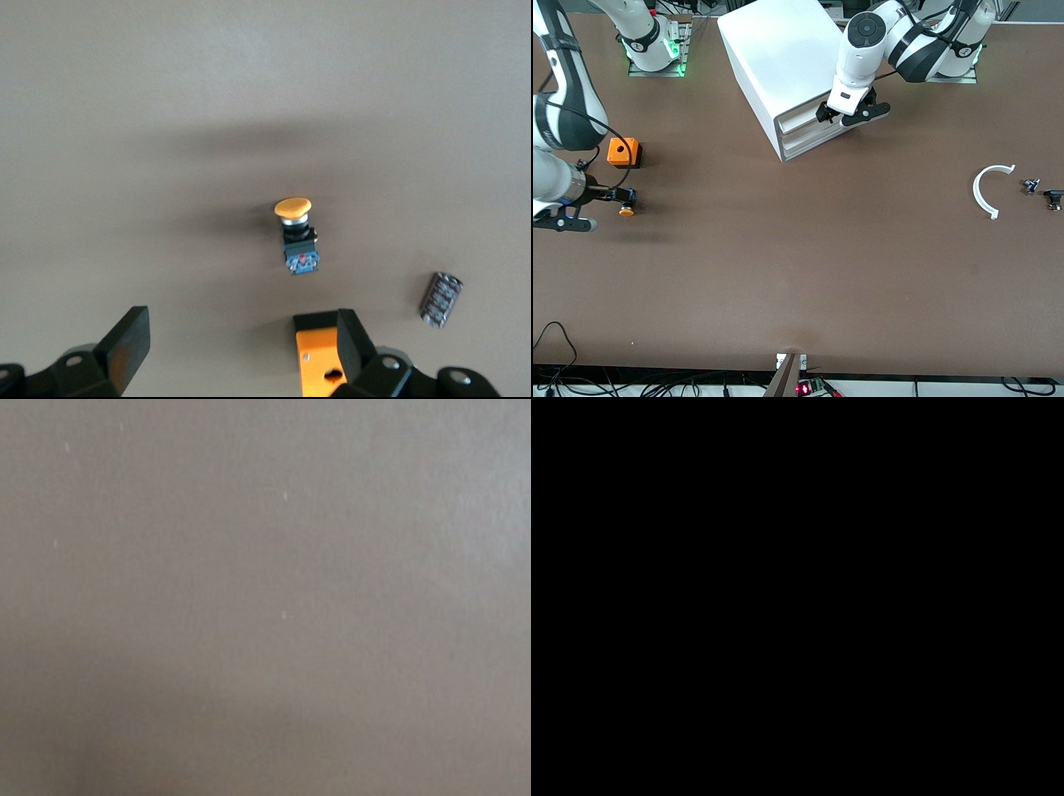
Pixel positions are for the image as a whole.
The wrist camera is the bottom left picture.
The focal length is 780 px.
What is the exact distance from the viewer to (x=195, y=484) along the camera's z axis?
1.023 feet

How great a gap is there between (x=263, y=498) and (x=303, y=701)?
82 mm

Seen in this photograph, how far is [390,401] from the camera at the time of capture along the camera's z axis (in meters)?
0.308

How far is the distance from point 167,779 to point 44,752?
0.053 meters

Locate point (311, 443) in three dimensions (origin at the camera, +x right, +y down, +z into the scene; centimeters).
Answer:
(1.8, -5.8, 31.0)

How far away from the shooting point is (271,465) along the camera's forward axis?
310mm

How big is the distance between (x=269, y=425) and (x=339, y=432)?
0.088 feet

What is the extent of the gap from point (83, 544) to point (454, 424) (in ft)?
0.496

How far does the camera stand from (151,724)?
319mm

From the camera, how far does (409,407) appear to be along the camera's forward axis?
0.307m

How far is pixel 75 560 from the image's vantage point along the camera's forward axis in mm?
315

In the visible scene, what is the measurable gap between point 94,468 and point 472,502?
0.147 meters

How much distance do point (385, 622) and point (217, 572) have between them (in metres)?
0.070

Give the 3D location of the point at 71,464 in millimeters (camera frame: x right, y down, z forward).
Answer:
(-76, -51, 313)

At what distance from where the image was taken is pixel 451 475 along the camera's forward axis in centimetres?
30.9

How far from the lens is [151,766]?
1.051ft

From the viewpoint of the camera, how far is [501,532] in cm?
30.9

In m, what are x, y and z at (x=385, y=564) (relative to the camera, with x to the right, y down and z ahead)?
(0.047, -0.012, 0.312)
